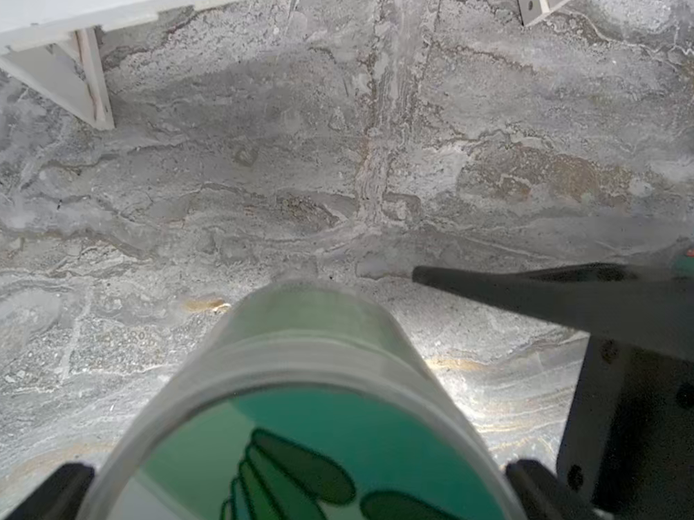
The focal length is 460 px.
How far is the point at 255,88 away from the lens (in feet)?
0.93

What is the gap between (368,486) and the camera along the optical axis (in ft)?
0.29

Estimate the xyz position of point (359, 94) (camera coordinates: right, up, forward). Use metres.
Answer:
(0.007, 0.101, 0.297)

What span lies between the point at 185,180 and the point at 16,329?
13.2 centimetres

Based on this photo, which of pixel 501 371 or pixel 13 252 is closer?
pixel 13 252

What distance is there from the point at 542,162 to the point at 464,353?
0.427 ft

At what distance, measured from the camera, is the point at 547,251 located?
0.33m

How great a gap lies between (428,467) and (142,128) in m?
0.26

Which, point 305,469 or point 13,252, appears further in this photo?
point 13,252

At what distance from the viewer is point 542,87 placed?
32.0cm

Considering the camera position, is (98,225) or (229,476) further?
(98,225)

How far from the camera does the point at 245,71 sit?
282mm

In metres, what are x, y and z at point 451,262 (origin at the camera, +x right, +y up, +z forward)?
(0.066, 0.000, 0.314)

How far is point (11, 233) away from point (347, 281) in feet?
0.68

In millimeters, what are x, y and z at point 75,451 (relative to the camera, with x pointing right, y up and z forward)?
(-167, -110, 276)

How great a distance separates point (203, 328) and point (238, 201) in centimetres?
7.8

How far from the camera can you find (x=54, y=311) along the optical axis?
0.27 meters

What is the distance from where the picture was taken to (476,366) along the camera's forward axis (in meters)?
0.32

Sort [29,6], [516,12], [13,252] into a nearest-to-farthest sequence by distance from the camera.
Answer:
[29,6] → [13,252] → [516,12]

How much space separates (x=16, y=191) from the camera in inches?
10.25

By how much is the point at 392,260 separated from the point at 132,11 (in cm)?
20.6

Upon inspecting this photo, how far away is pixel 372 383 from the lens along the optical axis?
0.09 metres

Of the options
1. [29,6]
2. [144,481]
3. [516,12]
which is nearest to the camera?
[144,481]
